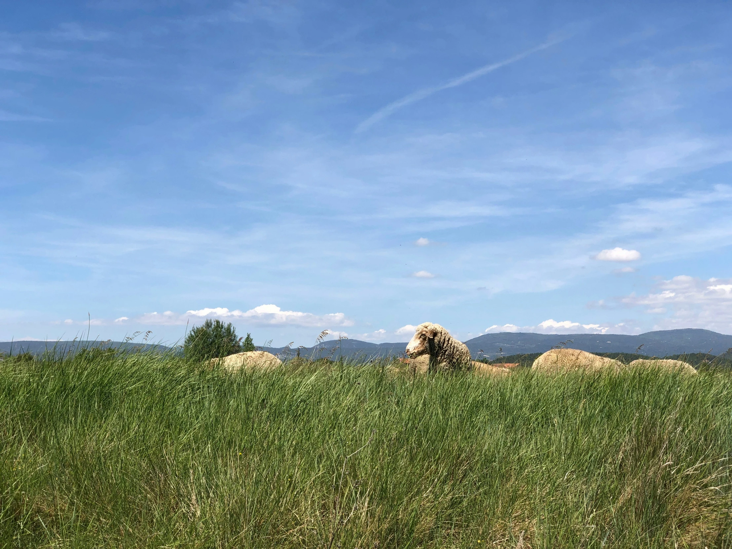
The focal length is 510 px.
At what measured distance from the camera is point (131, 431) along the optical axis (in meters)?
4.04

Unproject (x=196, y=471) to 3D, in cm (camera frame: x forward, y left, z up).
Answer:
(322, 108, -125)

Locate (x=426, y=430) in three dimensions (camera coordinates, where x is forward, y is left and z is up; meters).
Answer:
(4.13, -0.49, -1.27)

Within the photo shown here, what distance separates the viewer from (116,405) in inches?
191

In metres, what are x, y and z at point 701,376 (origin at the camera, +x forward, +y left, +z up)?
(6.84, -4.53, -1.38)

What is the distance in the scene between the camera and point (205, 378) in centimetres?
597

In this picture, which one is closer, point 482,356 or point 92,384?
point 92,384

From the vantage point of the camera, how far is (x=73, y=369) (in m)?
5.47

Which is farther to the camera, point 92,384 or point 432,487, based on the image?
point 92,384

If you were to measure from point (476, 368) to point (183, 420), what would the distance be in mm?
5387

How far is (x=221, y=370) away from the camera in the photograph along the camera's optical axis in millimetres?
6367

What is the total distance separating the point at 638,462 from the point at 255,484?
2.84 m

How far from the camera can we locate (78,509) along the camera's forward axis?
10.7 feet

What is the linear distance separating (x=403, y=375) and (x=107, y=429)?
3.87 m

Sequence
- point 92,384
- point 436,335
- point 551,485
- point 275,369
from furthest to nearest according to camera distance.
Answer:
point 436,335 > point 275,369 > point 92,384 > point 551,485

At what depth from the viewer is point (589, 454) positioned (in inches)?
155

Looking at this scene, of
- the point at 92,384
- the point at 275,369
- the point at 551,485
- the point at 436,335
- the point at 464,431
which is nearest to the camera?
the point at 551,485

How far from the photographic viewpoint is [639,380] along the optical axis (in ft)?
21.4

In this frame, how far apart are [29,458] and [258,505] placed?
1989 millimetres

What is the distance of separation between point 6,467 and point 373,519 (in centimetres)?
260

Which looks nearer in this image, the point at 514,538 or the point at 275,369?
the point at 514,538

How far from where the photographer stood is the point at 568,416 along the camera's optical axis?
5.06 m

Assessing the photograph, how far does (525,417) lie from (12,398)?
5.06 metres
